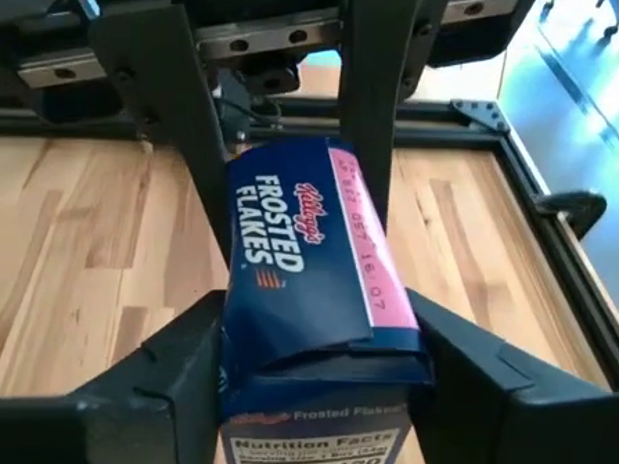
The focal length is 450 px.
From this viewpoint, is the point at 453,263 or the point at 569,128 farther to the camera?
the point at 569,128

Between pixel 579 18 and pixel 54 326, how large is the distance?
3.614 metres

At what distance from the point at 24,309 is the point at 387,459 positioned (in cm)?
36.6

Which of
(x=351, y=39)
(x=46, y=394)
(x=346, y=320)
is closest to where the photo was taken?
(x=346, y=320)

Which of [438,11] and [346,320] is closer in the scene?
[346,320]

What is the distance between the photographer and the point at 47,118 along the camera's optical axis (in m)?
0.165

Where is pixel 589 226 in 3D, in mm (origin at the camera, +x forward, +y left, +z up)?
(504, -297, 6)

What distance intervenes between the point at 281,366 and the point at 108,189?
1.430 feet

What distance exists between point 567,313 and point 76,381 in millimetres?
430

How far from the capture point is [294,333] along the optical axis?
0.084 m

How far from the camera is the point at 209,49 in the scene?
150 millimetres

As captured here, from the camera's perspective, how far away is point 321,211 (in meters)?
0.105

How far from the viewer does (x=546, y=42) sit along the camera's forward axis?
109.59 inches

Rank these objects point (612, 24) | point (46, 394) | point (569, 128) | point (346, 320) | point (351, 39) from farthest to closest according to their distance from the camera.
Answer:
1. point (612, 24)
2. point (569, 128)
3. point (46, 394)
4. point (351, 39)
5. point (346, 320)

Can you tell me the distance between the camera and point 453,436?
7.7 cm

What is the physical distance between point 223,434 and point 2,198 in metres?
0.461

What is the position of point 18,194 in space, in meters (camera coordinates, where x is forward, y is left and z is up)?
(0.438, 0.301, 0.039)

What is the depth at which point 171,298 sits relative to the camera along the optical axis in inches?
15.25

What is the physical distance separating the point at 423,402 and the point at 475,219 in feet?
1.447

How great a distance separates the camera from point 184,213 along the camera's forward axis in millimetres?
451

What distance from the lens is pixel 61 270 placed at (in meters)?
0.389

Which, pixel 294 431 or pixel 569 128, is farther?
pixel 569 128

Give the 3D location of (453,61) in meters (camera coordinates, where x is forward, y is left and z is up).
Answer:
(0.184, -0.057, 0.068)
